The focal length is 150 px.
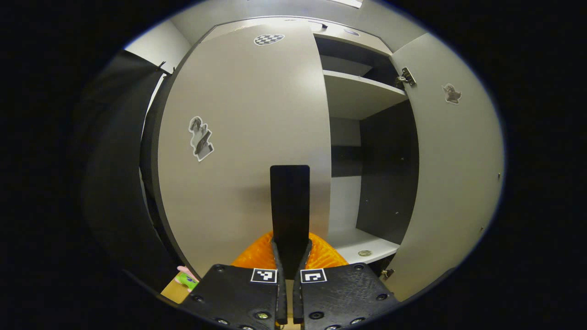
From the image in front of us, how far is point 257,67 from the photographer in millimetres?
165

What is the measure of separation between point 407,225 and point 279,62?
0.45 metres

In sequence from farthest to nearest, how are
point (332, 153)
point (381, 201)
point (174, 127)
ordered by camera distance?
point (332, 153) > point (381, 201) > point (174, 127)

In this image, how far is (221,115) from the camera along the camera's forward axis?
163 mm

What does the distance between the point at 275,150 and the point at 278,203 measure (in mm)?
86

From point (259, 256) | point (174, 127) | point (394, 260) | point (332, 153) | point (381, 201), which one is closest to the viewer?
point (259, 256)

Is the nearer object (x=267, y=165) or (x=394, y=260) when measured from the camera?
(x=267, y=165)

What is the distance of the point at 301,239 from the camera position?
11.0cm

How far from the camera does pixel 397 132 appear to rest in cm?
29.1

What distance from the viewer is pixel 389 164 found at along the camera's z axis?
1.109 ft

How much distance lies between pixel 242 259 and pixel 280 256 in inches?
1.15

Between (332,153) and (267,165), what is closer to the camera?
(267,165)

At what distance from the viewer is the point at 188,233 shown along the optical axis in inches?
6.33

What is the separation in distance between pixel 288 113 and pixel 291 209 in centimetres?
13.3

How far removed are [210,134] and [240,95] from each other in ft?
0.24

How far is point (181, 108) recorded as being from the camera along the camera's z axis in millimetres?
151

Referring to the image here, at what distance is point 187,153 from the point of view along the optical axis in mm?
157

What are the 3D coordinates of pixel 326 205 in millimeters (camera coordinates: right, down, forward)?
(46, 59, 189)

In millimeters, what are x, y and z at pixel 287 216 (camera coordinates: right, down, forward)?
(-4, 45, 112)

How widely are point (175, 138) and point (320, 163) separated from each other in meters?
0.20

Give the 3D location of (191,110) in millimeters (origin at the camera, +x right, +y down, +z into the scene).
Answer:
(-139, -90, 154)

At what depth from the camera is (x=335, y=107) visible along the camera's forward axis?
361 mm
